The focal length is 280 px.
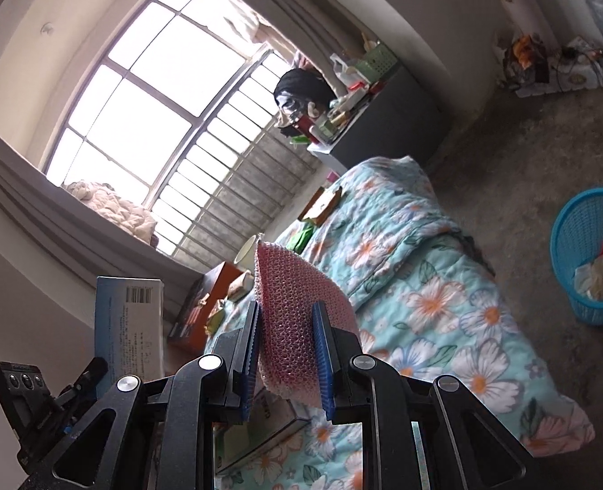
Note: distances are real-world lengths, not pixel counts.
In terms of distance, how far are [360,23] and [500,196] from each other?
103.9 cm

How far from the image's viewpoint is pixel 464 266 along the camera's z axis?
0.26 metres

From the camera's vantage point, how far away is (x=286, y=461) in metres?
0.26

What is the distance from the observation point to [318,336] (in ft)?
0.32

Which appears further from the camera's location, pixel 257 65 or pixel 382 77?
pixel 257 65

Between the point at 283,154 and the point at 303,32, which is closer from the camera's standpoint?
the point at 303,32

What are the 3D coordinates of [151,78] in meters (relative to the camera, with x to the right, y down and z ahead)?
(-1.379, -1.553, 1.928)

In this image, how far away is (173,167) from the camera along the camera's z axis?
84.50 inches

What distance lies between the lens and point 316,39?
1098 mm

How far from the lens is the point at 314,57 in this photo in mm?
1144

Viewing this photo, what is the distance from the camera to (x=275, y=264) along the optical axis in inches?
5.30

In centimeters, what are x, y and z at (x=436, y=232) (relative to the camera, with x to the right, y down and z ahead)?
(16.4, -1.5, 30.6)

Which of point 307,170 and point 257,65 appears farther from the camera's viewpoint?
point 307,170

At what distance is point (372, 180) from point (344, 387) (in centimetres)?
46.3

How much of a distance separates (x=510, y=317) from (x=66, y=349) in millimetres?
1820

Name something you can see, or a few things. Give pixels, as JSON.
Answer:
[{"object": "pink mesh sponge", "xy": [296, 303]}, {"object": "blue trash basket", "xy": [596, 258]}]

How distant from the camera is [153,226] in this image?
2.02 meters

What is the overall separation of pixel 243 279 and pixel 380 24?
1.24m
